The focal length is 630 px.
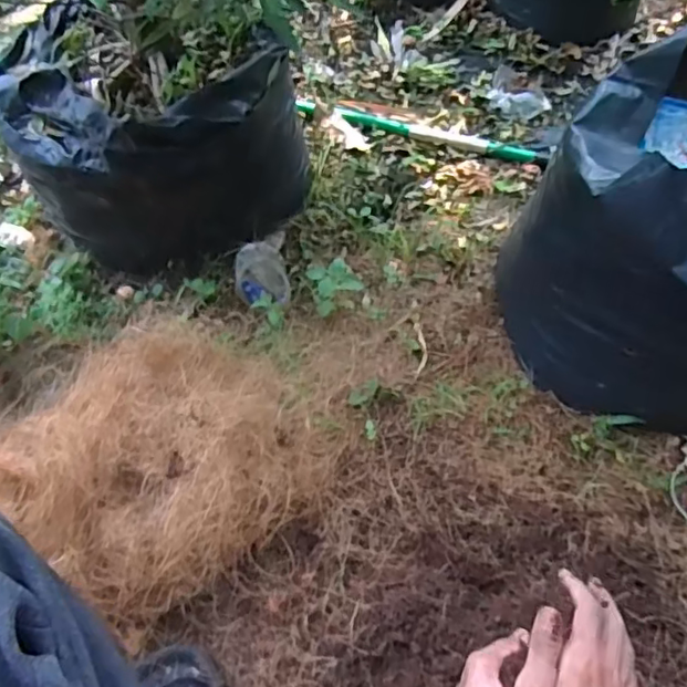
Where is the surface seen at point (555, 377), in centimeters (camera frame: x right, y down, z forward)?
(24.4, 3.8, 75.4)

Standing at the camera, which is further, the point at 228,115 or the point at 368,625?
the point at 228,115

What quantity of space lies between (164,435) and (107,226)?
0.334 metres

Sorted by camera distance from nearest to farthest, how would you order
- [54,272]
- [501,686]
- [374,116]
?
1. [501,686]
2. [54,272]
3. [374,116]

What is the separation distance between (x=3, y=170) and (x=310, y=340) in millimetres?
618

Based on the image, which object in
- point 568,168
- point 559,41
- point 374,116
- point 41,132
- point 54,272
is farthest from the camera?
point 559,41

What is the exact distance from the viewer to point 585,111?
0.670 m

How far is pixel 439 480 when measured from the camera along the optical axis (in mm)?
697

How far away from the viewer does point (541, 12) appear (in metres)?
1.169

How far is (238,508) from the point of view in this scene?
0.601m

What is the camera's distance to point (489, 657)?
46.1 cm

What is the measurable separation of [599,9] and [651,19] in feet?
0.666

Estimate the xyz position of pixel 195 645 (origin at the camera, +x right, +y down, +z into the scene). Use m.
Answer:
(-0.143, 0.288, 0.616)

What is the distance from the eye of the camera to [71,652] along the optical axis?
1.073ft

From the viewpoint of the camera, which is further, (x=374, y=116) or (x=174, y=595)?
(x=374, y=116)

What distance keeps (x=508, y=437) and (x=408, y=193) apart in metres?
0.423

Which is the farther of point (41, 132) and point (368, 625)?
point (41, 132)

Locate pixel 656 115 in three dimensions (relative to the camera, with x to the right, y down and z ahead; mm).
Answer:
(334, -245, 690)

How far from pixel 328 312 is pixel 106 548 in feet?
1.239

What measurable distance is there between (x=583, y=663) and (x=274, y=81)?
2.275 ft

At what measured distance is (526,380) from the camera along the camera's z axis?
0.781 meters

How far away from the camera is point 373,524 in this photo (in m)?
0.674

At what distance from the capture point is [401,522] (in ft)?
2.222
